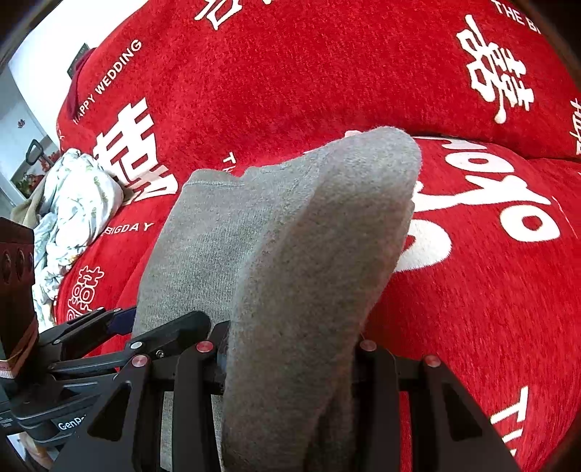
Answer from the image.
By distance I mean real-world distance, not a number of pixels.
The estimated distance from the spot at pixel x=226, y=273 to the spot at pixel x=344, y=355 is 3.3 inches.
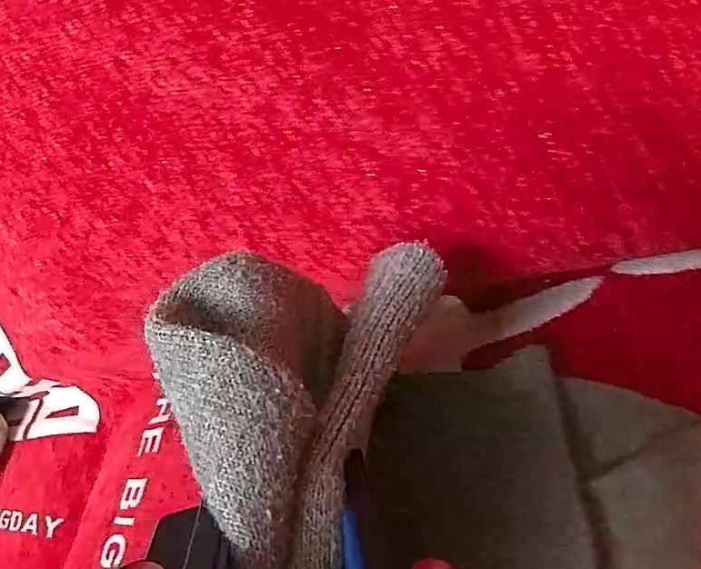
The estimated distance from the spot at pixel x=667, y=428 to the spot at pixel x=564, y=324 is 3.1 inches.
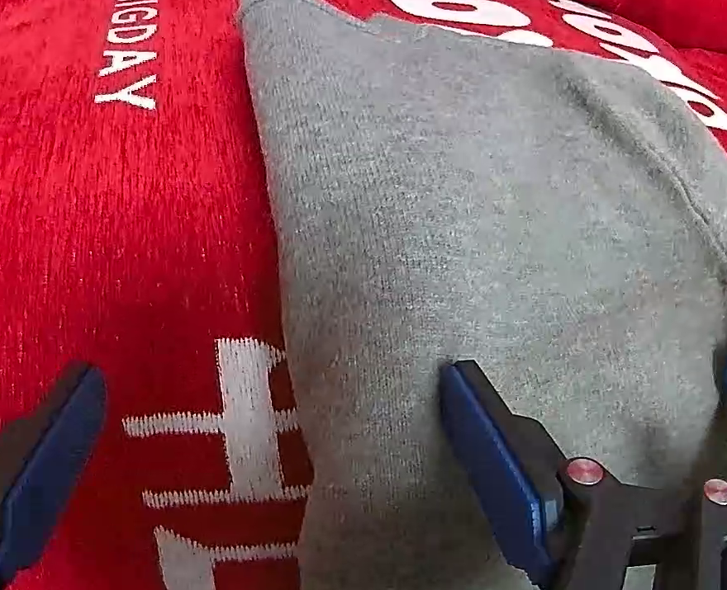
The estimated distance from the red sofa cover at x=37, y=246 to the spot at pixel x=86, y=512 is 4.2 inches.
